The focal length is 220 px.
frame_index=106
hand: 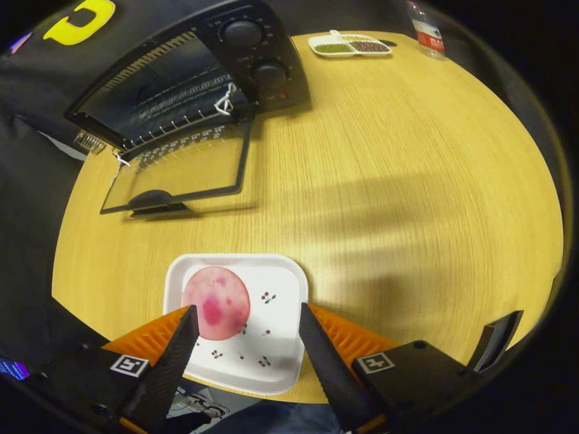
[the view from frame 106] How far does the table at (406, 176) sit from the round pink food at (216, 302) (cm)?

23.3 cm

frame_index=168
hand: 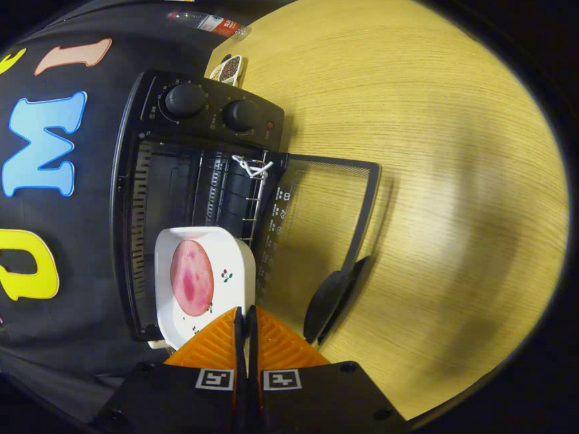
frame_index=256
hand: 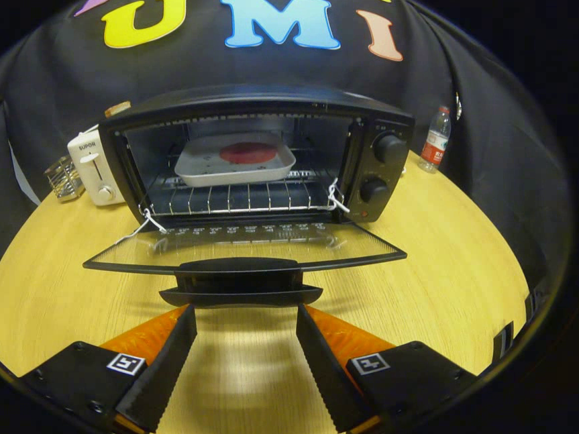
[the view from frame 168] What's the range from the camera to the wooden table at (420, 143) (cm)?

16.5 cm

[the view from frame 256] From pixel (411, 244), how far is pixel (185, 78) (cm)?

71.6 cm

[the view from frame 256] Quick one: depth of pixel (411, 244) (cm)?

28.4 cm

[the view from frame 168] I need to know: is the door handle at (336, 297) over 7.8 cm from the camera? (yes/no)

Yes

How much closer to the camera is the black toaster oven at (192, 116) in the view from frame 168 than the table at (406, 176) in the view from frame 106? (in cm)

2.5 cm

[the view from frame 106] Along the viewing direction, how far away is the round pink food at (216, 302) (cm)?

18.3 cm

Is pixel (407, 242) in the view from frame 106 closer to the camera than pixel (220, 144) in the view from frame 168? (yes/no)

Yes

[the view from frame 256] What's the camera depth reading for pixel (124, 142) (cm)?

14.6 cm

